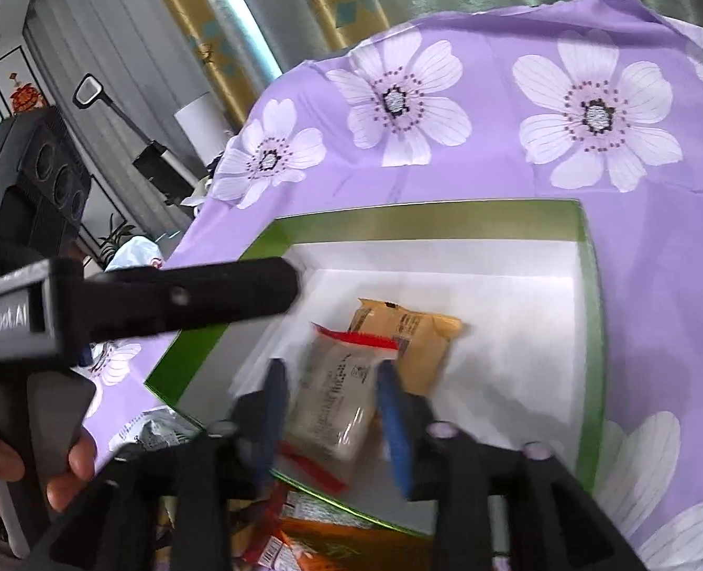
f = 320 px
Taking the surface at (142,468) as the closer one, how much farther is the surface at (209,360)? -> 185 mm
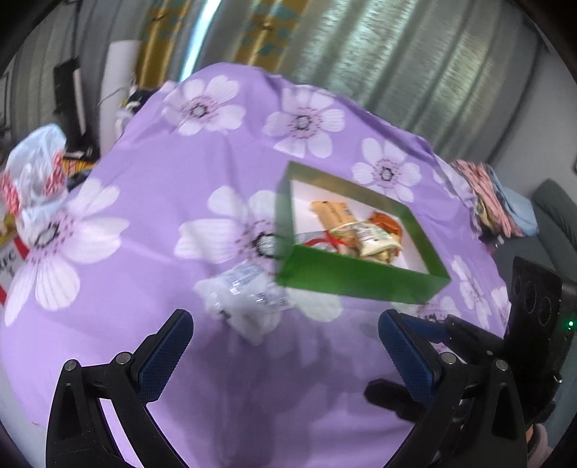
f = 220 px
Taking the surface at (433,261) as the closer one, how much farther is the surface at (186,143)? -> 75 mm
